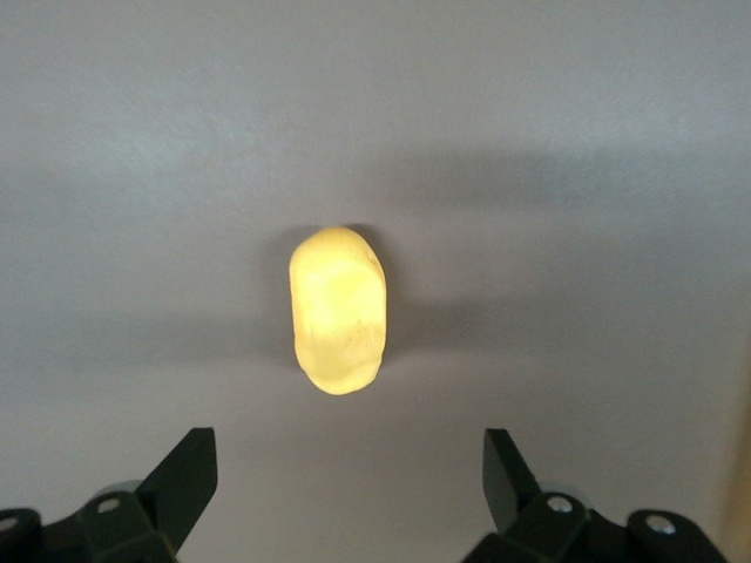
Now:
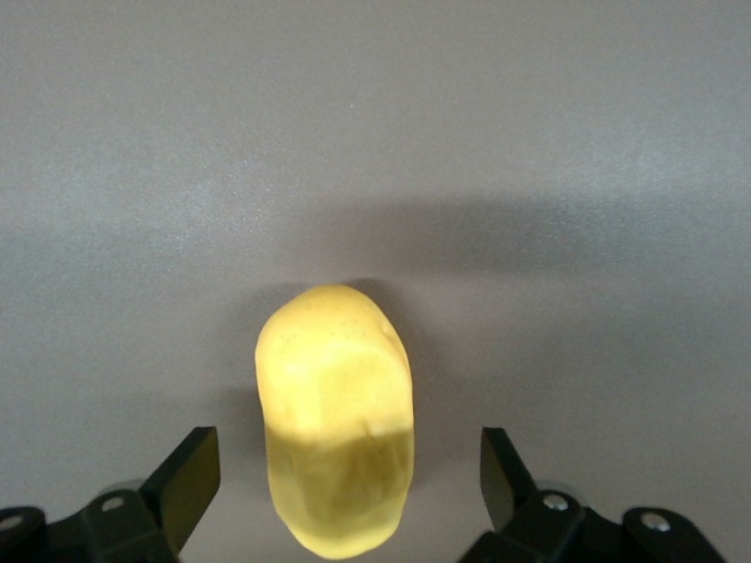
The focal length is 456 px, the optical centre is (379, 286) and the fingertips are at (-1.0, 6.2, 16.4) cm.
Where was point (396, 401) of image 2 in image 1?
[375, 300]
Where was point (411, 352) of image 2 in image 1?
[388, 272]
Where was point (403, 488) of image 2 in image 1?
[378, 352]
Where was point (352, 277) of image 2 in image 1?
[350, 221]
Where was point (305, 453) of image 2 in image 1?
[321, 331]
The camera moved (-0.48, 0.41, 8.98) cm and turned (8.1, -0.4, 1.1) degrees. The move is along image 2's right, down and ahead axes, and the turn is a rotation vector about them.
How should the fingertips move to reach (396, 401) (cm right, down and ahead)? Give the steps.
In image 1: (375, 300)
Lens distortion: small
Corrected for the turn = (375, 300) rotated by (-8.1, 0.4, -1.1) degrees = (379, 365)
Shift in y = 365 - 401 = -36 px
Pixels from centre = 365 - 286 = 79 px
Depth = (focal length * move down - pixels from centre * move ahead) / shift = (456 * 0.41 - 79 * 8.98) / (-36) = (186.96 - 709.42) / (-36) = -522.46 / (-36) = 14.5 cm
Right of the camera = (x - centre x) * depth / focal length = (396 - 379) * 14.5 / 456 = 0.5 cm
Down from the camera = (y - centre y) * depth / focal length = (401 - 286) * 14.5 / 456 = 3.7 cm
Offset = (right, down, depth) - fingertips = (0.5, 3.7, 14.5) - (-1.0, 6.2, 16.4) = (1.5, -2.5, -1.9) cm
Between the fingers? no
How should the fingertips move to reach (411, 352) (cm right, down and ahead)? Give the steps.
In image 1: (388, 272)
Lens distortion: small
Corrected for the turn = (388, 272) rotated by (-8.1, 0.4, -1.1) degrees = (392, 336)
Shift in x = 392 - 411 = -19 px
Pixels from centre = 392 - 379 = 13 px
Depth = (focal length * move right - pixels from centre * move ahead) / shift = (456 * (-0.48) - 13 * 8.98) / (-19) = (-218.88 - 116.74) / (-19) = -335.62 / (-19) = 17.7 cm
Right of the camera = (x - centre x) * depth / focal length = (411 - 379) * 17.7 / 456 = 1.2 cm
Down from the camera = (y - centre y) * depth / focal length = (352 - 286) * 17.7 / 456 = 2.6 cm
Offset = (right, down, depth) - fingertips = (1.2, 2.6, 17.7) - (-1.0, 6.2, 16.4) = (2.2, -3.6, 1.3) cm
Between the fingers? no
